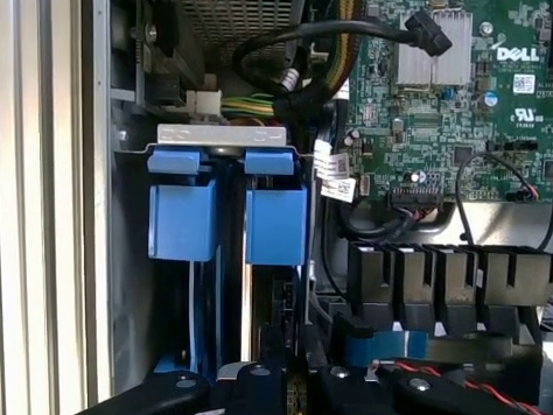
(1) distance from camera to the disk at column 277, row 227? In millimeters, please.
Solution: around 162 mm
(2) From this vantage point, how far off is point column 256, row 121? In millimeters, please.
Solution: around 236 mm
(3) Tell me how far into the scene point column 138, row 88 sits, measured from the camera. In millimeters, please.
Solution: around 168 mm
